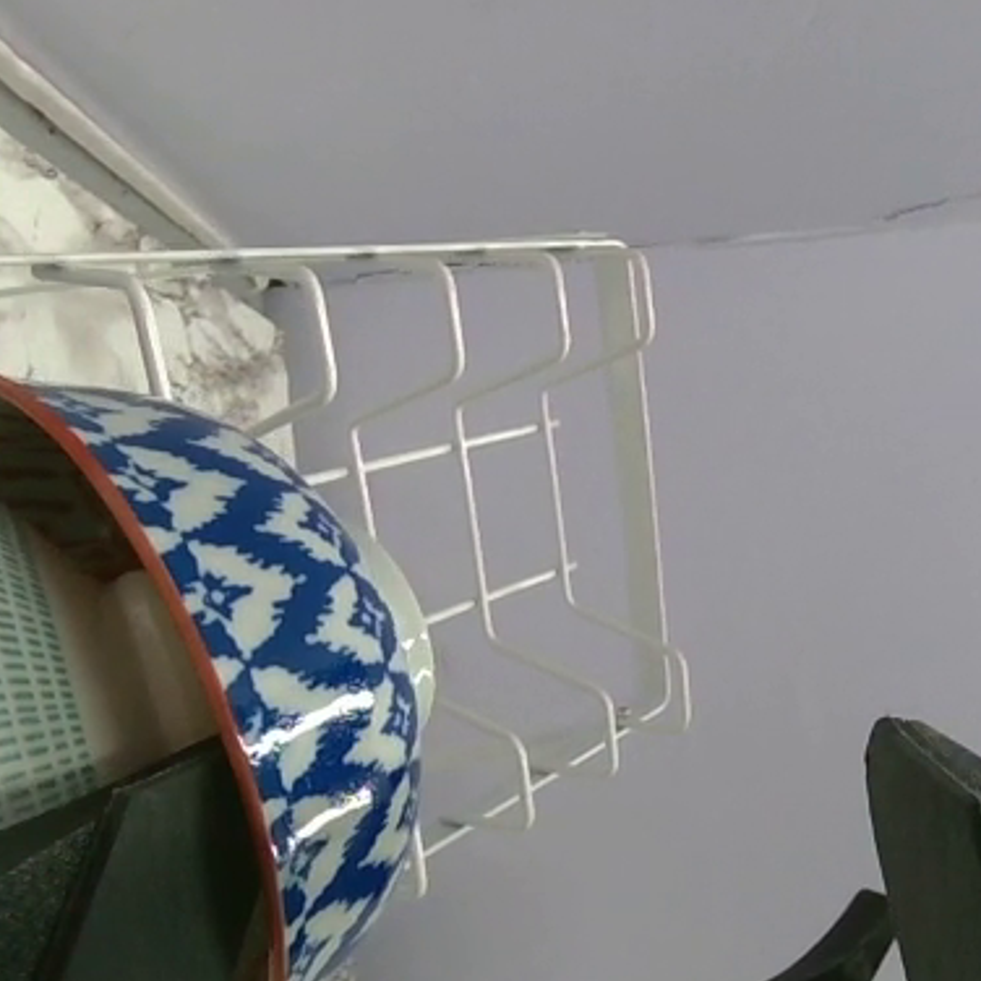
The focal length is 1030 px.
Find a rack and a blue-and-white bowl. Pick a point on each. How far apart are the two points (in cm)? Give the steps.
Rack: at (559, 658), depth: about 68.5 cm
Blue-and-white bowl: at (280, 611), depth: about 13.5 cm
Offset across the image: about 3.1 cm
Depth offset = 68.5 - 13.5 = 55.0 cm
Distance = sqrt(offset across the image^2 + depth offset^2) = sqrt(3.1^2 + 55.0^2) = 55.1 cm
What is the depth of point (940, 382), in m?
0.67
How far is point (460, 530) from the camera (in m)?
0.69
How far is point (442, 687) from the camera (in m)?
0.69
